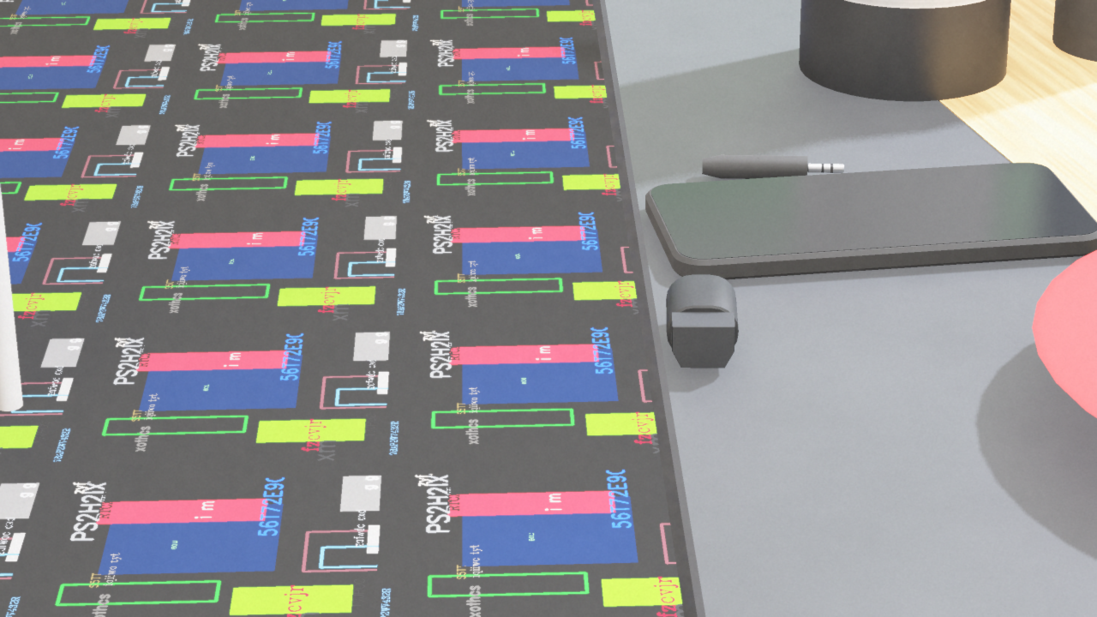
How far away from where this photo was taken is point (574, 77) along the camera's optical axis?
3.753 meters

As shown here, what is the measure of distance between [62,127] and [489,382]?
100.9cm

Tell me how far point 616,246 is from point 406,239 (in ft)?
0.850

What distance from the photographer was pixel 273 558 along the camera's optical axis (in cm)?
250.2

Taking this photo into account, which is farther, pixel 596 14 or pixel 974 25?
pixel 596 14

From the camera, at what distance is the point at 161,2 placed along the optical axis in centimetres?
408.9

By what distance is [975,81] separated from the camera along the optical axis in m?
1.080

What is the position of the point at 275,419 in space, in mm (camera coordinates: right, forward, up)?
(-290, 2770, -118)

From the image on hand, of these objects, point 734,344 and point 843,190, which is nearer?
point 734,344

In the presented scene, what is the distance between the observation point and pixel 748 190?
3.164 ft

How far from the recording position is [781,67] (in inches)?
43.96

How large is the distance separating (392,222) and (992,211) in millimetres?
2348

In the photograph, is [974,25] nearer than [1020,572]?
No

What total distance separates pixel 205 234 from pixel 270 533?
30.35 inches

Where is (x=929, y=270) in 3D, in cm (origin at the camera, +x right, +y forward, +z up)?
(13.4, 91.8, 1.3)

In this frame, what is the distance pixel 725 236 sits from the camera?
0.925 metres

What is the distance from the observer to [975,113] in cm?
106.1

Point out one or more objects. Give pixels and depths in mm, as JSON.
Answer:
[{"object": "phone", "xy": [869, 220], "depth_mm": 937}]
